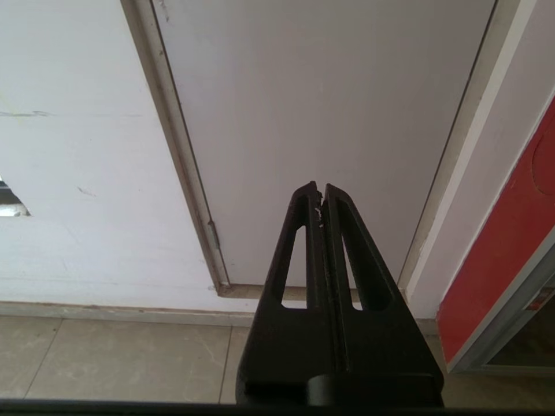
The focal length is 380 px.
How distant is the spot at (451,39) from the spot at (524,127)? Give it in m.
0.203

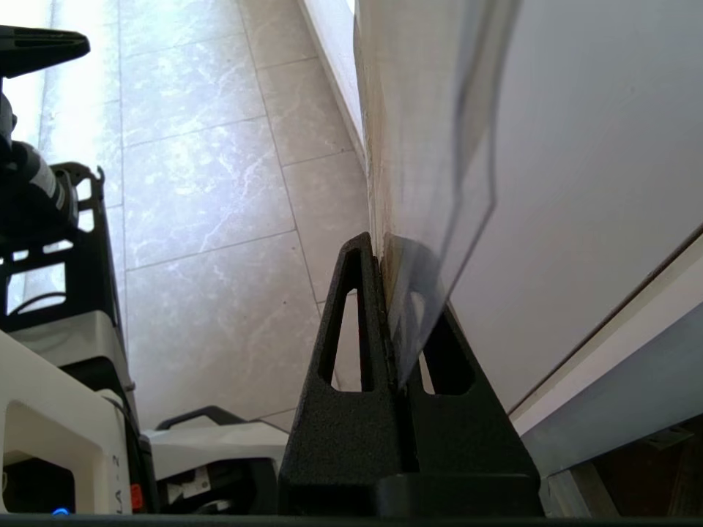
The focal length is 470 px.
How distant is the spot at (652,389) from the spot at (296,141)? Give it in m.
1.700

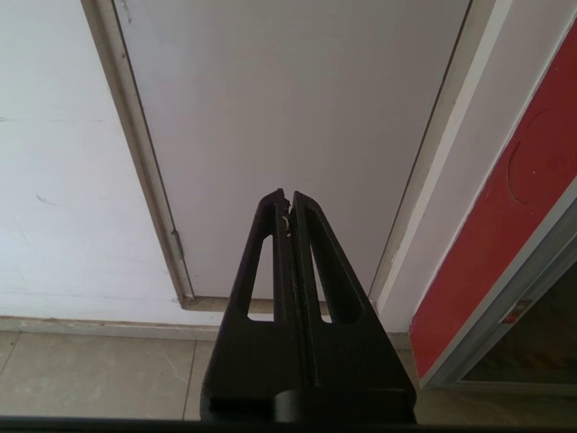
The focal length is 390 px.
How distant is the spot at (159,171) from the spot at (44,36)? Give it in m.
0.299

